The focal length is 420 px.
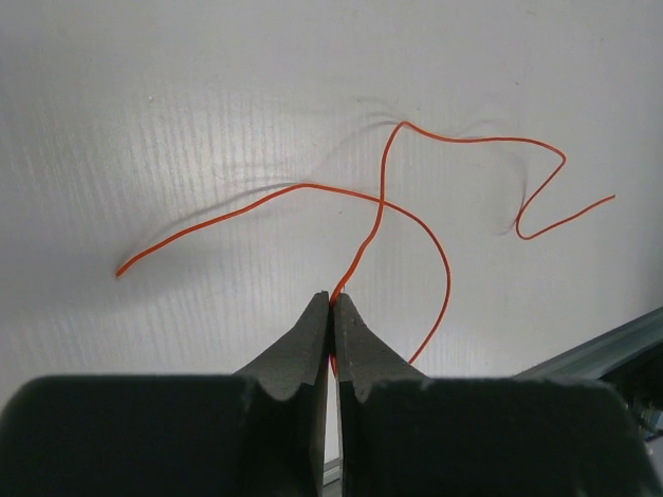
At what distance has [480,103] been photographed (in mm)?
259

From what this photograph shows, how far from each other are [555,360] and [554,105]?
22.2 cm

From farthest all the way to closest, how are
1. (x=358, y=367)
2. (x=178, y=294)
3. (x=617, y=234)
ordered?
(x=617, y=234) → (x=178, y=294) → (x=358, y=367)

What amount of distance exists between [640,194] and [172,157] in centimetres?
41.1

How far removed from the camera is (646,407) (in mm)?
437

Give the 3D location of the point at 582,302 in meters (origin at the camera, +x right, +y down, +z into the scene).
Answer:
(0.226, 0.050, 0.371)

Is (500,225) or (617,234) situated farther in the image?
(617,234)

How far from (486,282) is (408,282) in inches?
2.94

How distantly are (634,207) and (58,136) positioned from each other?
448mm

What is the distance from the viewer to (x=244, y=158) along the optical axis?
0.628ft

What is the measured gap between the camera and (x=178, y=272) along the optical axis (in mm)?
187

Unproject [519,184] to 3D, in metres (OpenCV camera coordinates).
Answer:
(0.132, -0.045, 0.293)

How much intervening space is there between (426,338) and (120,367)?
0.19 metres

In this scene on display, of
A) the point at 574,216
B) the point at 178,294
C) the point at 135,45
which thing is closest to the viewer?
the point at 135,45

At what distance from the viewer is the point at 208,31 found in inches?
6.84

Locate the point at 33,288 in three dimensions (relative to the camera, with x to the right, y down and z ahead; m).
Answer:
(-0.119, 0.016, 0.160)

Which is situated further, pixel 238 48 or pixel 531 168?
pixel 531 168

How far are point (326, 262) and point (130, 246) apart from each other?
97mm

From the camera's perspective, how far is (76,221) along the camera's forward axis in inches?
6.42

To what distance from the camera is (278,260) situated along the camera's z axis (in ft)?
0.69

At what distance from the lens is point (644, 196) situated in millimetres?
385

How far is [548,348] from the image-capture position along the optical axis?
0.36 m

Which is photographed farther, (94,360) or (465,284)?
(465,284)
